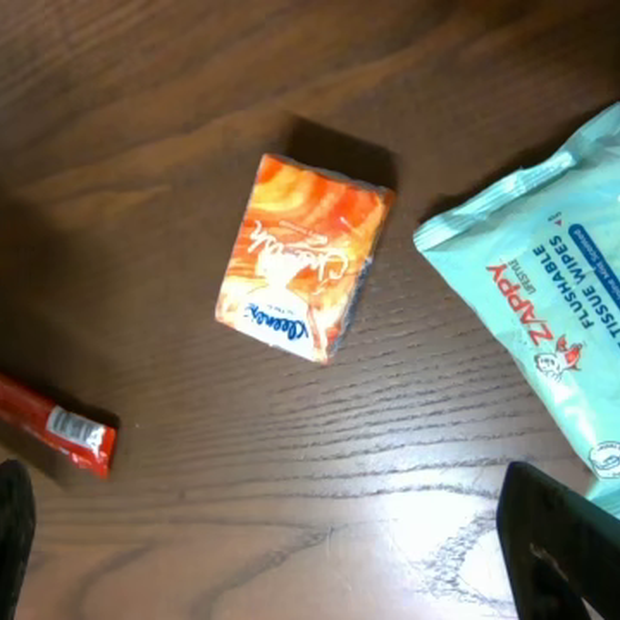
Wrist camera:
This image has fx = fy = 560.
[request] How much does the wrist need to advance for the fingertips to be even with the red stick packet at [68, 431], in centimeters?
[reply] 18.3
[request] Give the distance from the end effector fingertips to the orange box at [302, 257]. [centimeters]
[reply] 13.6
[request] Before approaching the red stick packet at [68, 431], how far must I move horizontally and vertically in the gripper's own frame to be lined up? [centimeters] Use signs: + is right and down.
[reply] -10.9, 12.1
